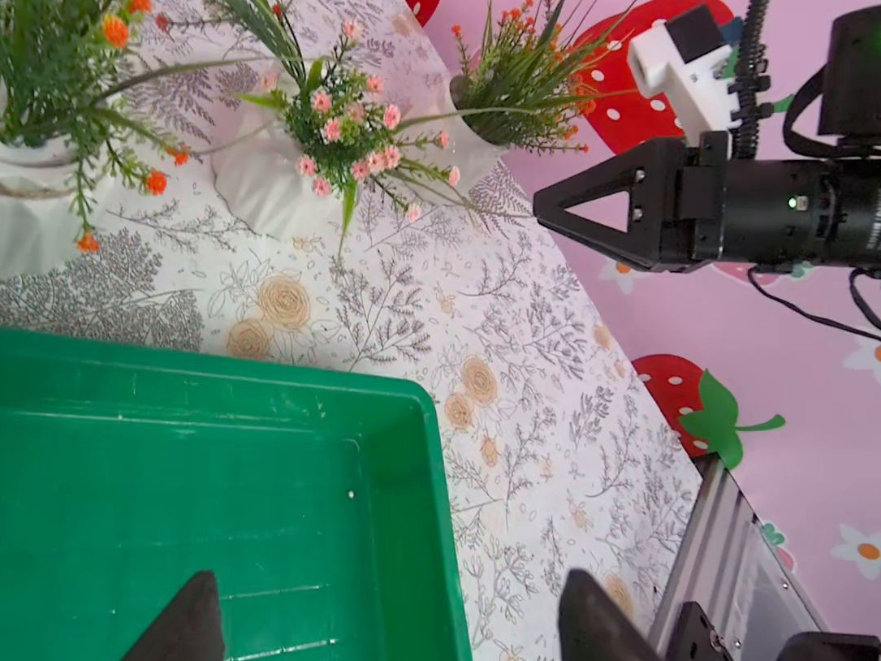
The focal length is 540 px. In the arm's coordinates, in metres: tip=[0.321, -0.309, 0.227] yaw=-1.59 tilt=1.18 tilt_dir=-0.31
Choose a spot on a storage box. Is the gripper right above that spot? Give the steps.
Storage box: pixel (110, 491)
Spot straight below the gripper: (121, 654)
Error right in the picture ≈ -0.022 m
Error up in the picture ≈ 0.061 m
Picture right, in the arm's axes = (cos(yaw), sin(yaw)) = (cos(-1.59), sin(-1.59)) = (-0.019, -1.000)
Picture up, in the arm's axes = (-sin(yaw), cos(yaw)) = (1.000, -0.019)
Move = error right * picture right + error up * picture up = -0.022 * (-0.019, -1.000) + 0.061 * (1.000, -0.019) = (0.061, 0.021) m
Goal = tip + move = (0.321, -0.309) + (0.061, 0.021) = (0.382, -0.288) m
Length of the move = sqrt(0.061^2 + 0.021^2) = 0.065 m
Lined up (within 0.02 m)? 0.065 >= 0.02, so no
